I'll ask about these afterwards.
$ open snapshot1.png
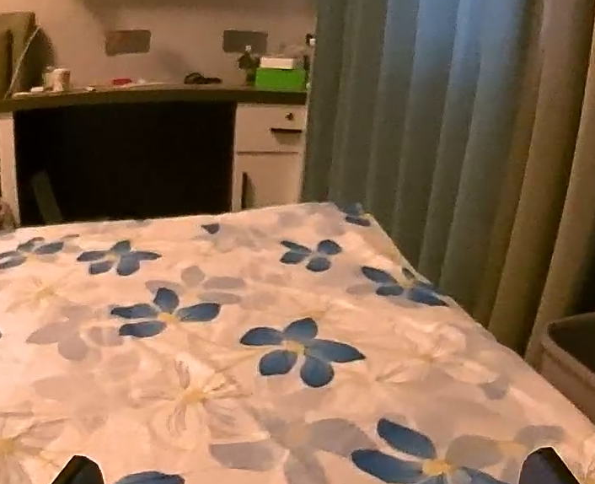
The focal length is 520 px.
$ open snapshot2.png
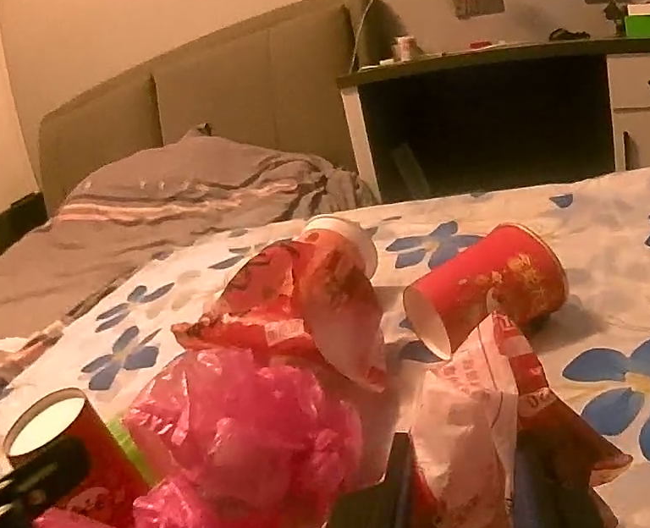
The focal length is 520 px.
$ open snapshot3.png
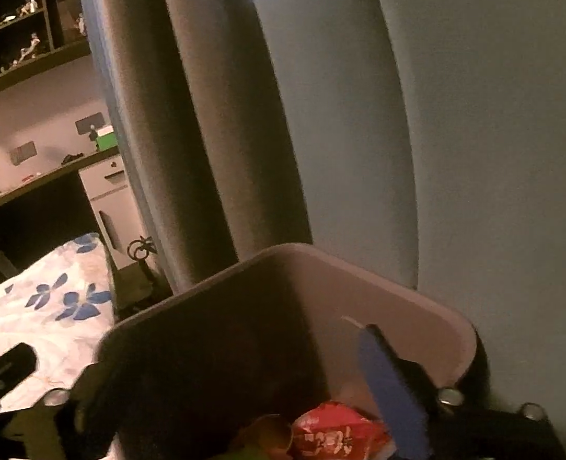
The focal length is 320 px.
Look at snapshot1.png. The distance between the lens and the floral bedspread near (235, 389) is 36.4 centimeters.
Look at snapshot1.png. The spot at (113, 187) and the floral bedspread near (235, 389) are 146.9 centimeters apart.
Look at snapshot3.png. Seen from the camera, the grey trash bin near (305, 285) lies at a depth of 34.0 centimeters.
